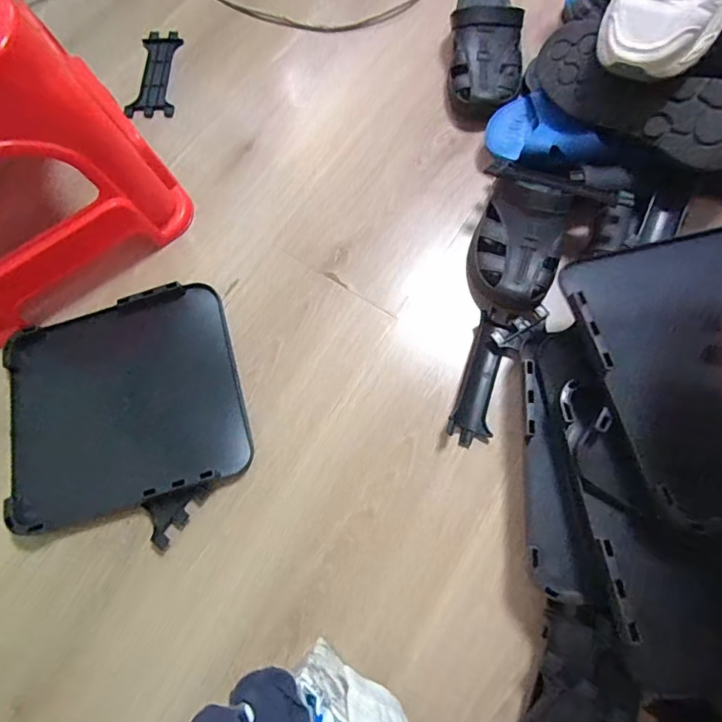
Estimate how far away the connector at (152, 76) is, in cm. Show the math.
Opposite edges: (158, 31), (147, 119)
True span: about 13.4 cm
Span in pixels = sqrt((158 - 147)^2 + (119 - 31)^2) = 89 px
Focal length: about 480 px
Depth = focal length * true span / span in pixels = 480 * 13.4 / 89 = 72.3 cm
